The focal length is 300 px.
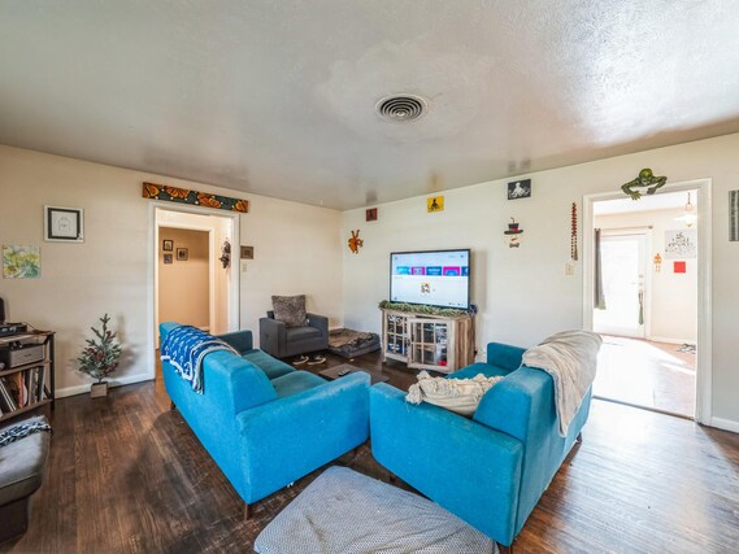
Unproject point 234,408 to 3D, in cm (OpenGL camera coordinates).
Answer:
(-69, -67, -158)

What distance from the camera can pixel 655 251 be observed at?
17.0ft

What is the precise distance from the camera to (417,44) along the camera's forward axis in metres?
1.46

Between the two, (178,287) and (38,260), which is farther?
(178,287)

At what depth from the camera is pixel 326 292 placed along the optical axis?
5515 millimetres

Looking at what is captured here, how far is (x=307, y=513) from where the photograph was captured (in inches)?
62.7

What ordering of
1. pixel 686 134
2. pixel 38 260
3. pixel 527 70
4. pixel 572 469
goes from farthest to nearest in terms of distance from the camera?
1. pixel 38 260
2. pixel 686 134
3. pixel 572 469
4. pixel 527 70

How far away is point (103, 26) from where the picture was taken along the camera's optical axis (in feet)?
4.76

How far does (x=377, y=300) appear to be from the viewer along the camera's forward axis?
5117mm

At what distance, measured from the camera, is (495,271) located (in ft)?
12.0

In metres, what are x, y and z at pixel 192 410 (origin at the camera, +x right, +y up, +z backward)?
(-1.24, -0.95, -2.19)

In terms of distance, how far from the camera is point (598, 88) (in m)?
1.73

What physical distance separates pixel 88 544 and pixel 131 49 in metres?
2.43

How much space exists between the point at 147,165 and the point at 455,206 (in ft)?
12.0

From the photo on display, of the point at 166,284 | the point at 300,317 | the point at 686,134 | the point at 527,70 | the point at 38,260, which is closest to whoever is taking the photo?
the point at 527,70

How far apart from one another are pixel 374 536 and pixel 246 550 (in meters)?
0.60

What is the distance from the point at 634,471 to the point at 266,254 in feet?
15.3

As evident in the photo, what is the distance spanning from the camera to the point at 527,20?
4.21ft

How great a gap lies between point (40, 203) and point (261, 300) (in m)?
2.47

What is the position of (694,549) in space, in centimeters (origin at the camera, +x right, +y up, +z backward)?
(154, -129, -133)

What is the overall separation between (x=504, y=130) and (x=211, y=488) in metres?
3.20

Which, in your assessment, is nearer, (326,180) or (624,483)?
(624,483)

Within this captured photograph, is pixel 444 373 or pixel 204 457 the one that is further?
pixel 444 373
